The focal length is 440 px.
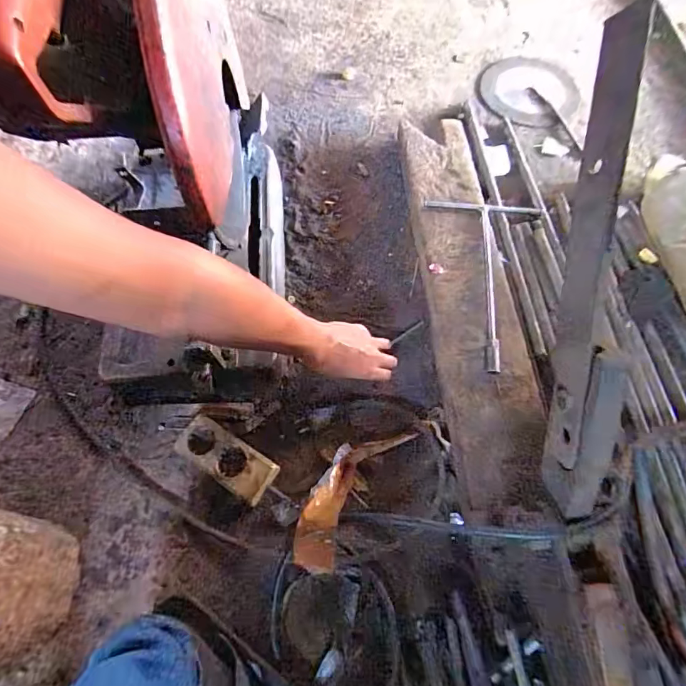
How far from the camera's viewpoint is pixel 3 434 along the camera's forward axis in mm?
651

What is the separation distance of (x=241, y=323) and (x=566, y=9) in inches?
48.19

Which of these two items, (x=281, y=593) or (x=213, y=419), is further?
(x=213, y=419)

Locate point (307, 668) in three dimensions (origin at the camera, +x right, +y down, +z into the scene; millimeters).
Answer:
(-41, 381, 511)

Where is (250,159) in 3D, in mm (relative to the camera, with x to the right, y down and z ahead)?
(-164, -323, 769)

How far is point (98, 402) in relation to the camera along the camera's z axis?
2.189ft

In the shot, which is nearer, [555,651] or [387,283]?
[555,651]

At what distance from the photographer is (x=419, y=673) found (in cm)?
48.5

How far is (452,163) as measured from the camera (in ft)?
2.601

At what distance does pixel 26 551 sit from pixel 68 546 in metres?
0.071

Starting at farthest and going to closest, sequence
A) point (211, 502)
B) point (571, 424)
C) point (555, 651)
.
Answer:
point (211, 502) → point (555, 651) → point (571, 424)

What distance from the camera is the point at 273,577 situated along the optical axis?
21.62 inches

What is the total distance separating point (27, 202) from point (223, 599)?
50.4 centimetres

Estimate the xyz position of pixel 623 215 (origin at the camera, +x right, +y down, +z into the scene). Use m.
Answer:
(0.502, -0.230, 0.784)

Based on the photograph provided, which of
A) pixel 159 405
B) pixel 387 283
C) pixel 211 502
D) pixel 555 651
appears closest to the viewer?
pixel 555 651

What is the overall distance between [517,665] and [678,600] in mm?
216

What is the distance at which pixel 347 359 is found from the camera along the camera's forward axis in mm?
576

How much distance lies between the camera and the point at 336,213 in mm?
814

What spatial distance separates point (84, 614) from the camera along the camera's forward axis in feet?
1.787

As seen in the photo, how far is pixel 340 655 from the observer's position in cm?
51.4

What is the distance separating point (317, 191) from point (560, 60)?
65.7cm

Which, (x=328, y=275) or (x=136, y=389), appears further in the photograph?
(x=328, y=275)

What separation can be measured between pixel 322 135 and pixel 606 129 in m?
0.701
